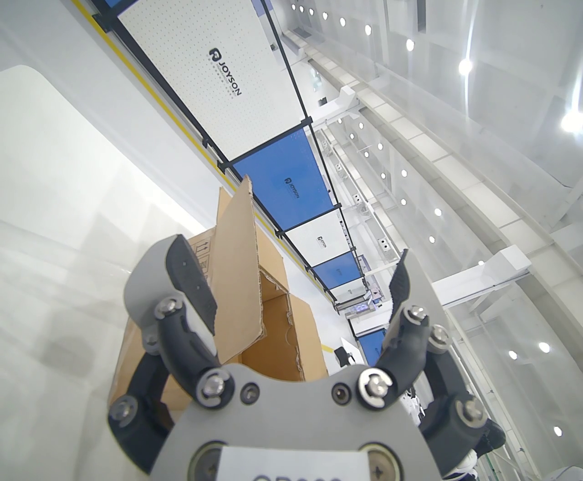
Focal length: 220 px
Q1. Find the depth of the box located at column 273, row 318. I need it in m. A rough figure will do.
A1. Depth: 0.60 metres.

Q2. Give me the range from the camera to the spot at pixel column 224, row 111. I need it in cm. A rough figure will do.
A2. Somewhere near 210 centimetres.

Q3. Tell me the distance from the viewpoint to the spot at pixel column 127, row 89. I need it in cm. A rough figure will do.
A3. Roughly 146 centimetres from the viewpoint.

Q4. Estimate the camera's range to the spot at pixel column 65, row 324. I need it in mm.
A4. Estimated at 247 millimetres.

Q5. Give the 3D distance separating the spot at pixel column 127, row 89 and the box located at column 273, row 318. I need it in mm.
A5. Looks like 1933 millimetres.

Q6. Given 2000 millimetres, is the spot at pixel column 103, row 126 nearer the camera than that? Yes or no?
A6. Yes.

